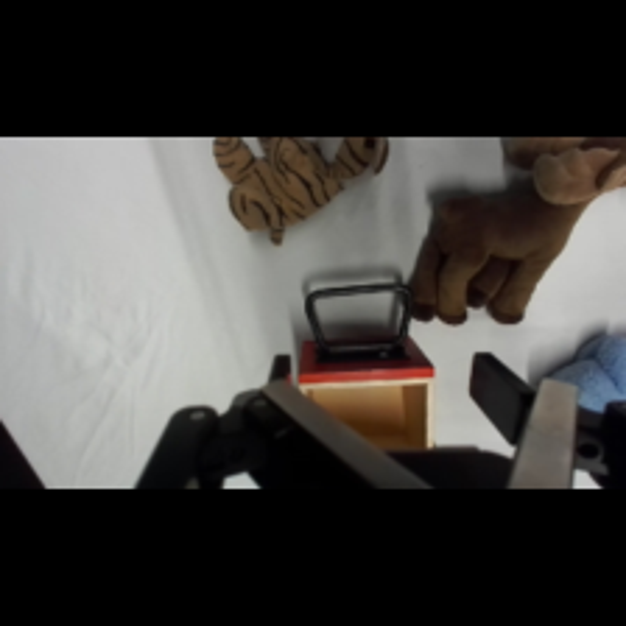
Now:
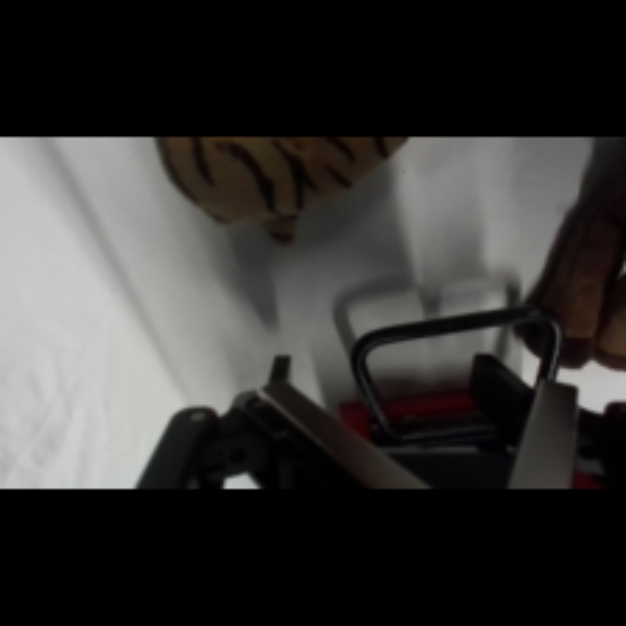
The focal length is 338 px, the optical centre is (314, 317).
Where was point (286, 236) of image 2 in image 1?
[278, 240]
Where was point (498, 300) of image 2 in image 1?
[388, 280]
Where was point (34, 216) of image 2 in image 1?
[156, 222]
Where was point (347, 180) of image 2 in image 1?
[303, 215]
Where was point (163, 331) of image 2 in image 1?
[209, 287]
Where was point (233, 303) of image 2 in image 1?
[248, 274]
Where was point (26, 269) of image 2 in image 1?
[145, 248]
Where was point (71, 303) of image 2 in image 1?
[164, 267]
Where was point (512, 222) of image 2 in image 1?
[395, 241]
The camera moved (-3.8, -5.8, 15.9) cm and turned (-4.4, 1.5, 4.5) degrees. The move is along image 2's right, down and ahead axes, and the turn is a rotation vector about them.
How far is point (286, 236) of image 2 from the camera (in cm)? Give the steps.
In image 1: (278, 240)
Lens distortion: small
Without the rotation = (278, 240) rotated by (4.4, -1.5, -4.5) degrees = (261, 215)
Shift in x = 261 - 286 = -25 px
Pixels from centre = 261 - 314 = -53 px
Depth = (focal length · move right - pixels from centre · move ahead) / shift = (338 · (-3.8) - (-53) · 15.9) / (-25) = (-1284.4 - (-842.7)) / (-25) = -441.7 / (-25) = 17.7 cm
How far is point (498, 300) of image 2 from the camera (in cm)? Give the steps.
In image 1: (388, 280)
Lens distortion: small
Without the rotation = (388, 280) rotated by (4.4, -1.5, -4.5) degrees = (375, 248)
Shift in x = 375 - 498 = -123 px
Pixels from centre = 375 - 314 = 61 px
Depth = (focal length · move right - pixels from centre · move ahead) / shift = (338 · (-3.8) - 61 · 15.9) / (-123) = (-1284.4 - 969.9) / (-123) = -2254.3 / (-123) = 18.3 cm
